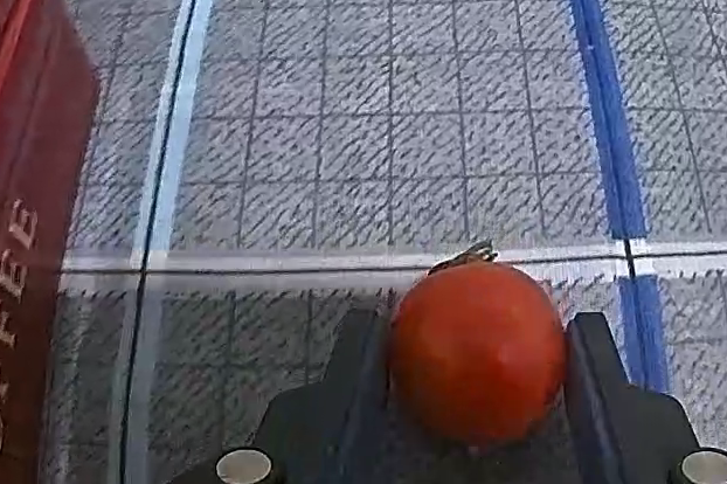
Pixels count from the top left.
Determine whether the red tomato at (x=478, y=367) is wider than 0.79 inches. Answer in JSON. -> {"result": true}
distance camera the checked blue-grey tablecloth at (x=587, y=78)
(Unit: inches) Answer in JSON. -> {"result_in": 6.9}
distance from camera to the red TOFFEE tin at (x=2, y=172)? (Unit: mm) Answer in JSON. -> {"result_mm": 112}
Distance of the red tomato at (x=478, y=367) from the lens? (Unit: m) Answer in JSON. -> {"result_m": 0.108}
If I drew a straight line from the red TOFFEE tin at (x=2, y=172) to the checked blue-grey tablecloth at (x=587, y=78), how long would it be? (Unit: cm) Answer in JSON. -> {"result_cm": 13.2}
